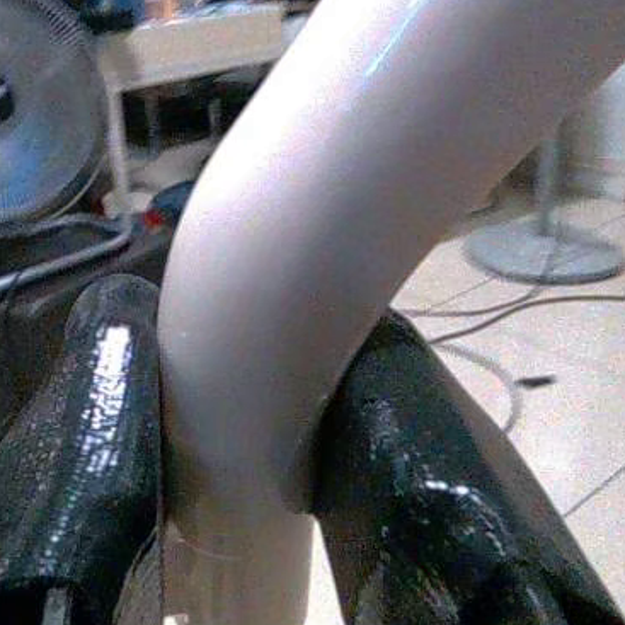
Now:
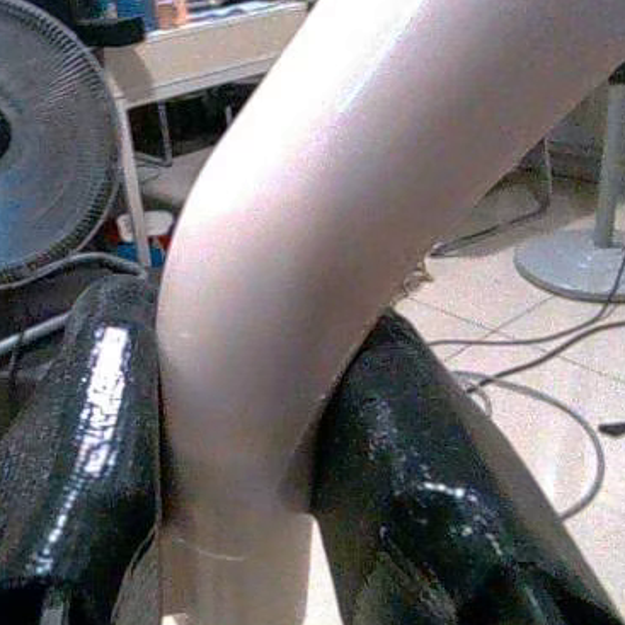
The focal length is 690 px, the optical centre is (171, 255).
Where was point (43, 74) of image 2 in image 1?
[46, 48]
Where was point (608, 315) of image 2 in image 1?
[539, 294]
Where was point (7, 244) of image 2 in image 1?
[9, 196]
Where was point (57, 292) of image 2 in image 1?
[50, 244]
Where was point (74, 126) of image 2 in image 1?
[70, 99]
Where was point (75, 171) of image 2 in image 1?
[70, 138]
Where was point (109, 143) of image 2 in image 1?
[101, 116]
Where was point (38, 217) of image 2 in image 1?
[35, 176]
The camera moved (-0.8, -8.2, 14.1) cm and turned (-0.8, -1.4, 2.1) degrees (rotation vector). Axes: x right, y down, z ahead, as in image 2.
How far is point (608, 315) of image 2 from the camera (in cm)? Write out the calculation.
In image 1: (539, 294)
Lens distortion: small
Without the rotation = (539, 294) rotated by (0.8, 1.4, -2.1) degrees = (562, 271)
Shift in x = 562 - 608 = -46 px
Pixels from centre = 562 - 171 = 391 px
Depth = (focal length * move right - pixels from centre * move ahead) / shift = (690 * (-0.8) - 391 * 14.1) / (-46) = (-552 - 5513.1) / (-46) = -6065.1 / (-46) = 131.8 cm
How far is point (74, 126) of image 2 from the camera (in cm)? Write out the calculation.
In image 1: (70, 99)
Lens distortion: small
Without the rotation = (70, 99) rotated by (0.8, 1.4, -2.1) degrees = (81, 93)
Shift in y = 93 - 126 = -33 px
Pixels from centre = 93 - 255 = -162 px
Depth = (focal length * move down - pixels from centre * move ahead) / shift = (690 * (-8.2) - (-162) * 14.1) / (-33) = (-5658 - (-2284.2)) / (-33) = -3373.8 / (-33) = 102.2 cm
